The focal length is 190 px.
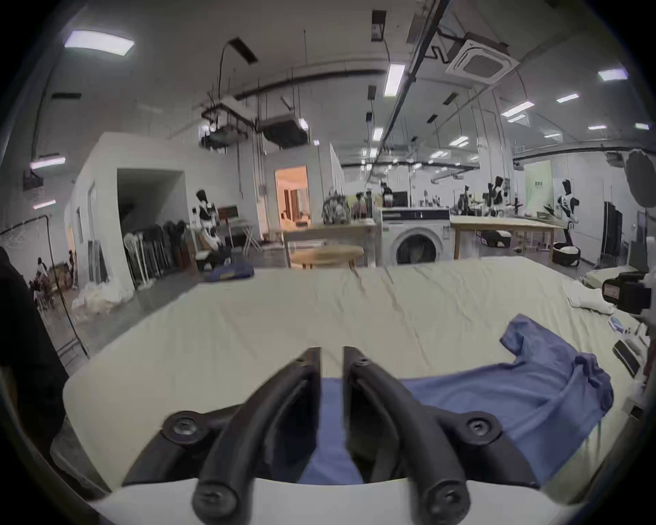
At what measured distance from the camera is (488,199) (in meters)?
3.704

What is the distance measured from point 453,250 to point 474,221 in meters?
0.331

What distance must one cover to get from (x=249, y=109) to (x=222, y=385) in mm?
5076

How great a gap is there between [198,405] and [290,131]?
19.677 ft

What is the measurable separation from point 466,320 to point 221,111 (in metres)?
6.349

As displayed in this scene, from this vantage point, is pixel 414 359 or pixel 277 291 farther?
pixel 277 291

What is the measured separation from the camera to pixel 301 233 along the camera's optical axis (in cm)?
164.2

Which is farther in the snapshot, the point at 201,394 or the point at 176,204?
the point at 176,204

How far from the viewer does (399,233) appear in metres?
1.443

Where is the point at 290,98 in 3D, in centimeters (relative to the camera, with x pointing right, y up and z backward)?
(-131.4, 575.1, -512.7)

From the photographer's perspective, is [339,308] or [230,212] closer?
[339,308]

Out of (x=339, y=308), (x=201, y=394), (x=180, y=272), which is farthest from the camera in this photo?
(x=180, y=272)

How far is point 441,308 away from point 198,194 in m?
4.036

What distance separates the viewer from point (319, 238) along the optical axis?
1.663m

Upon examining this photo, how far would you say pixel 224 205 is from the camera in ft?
16.962

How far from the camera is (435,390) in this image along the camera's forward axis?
276 millimetres

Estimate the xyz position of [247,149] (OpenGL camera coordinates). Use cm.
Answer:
(-258.2, 365.9, -523.7)

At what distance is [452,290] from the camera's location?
62.9 cm

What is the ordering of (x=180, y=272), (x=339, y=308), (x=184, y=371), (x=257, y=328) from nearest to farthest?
1. (x=184, y=371)
2. (x=257, y=328)
3. (x=339, y=308)
4. (x=180, y=272)

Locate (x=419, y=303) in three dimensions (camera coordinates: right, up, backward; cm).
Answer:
(29.8, -13.2, -58.3)

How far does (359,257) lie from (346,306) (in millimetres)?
1193

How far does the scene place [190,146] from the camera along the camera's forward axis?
145.14 inches

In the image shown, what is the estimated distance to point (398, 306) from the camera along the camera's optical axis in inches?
23.09
